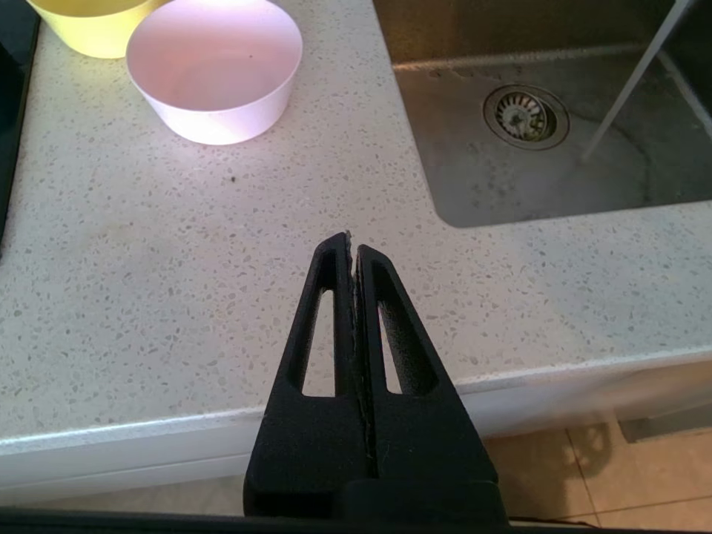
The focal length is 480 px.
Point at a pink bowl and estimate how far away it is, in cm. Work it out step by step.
Pixel: (215, 70)
Edge pixels: (128, 72), (296, 72)
Size in the image = 296 - 128 = 168 px
Real size ≈ 11.5 cm
Depth = focal length · real size / size in the image = 480 · 11.5 / 168 = 32.9 cm
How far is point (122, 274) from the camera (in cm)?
30.6
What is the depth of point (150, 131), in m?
0.353
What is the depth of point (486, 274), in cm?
29.8
